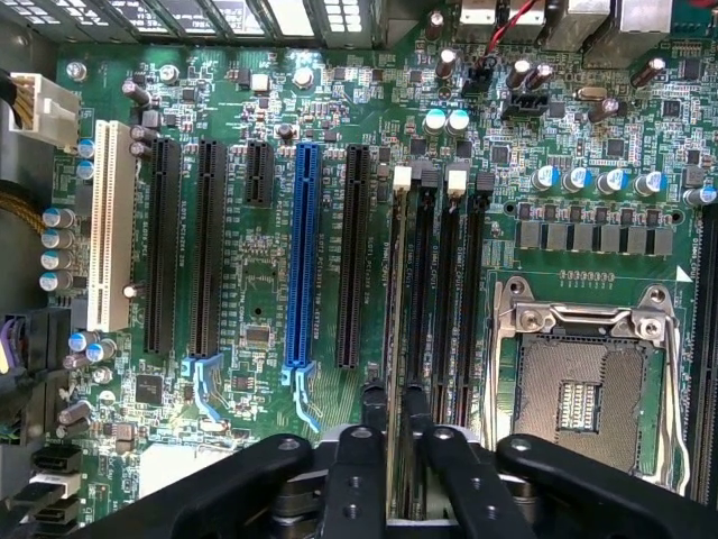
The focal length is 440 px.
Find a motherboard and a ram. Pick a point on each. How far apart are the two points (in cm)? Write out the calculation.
Motherboard: at (258, 327), depth ≈ 18.8 cm
Ram: at (396, 291), depth ≈ 18.0 cm
Offset in the image plane ≈ 6.0 cm
Depth offset = 18.8 − 18.0 = 0.8 cm
Distance = √(offset in the image plane² + depth offset²) = √(6.0² + 0.8²) = 6.1 cm
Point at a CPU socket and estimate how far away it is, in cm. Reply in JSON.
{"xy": [583, 392], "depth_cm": 17.8}
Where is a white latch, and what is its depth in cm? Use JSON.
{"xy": [401, 174], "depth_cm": 16.5}
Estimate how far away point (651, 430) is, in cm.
17.7
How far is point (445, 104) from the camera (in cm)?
18.1
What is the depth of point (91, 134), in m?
0.191
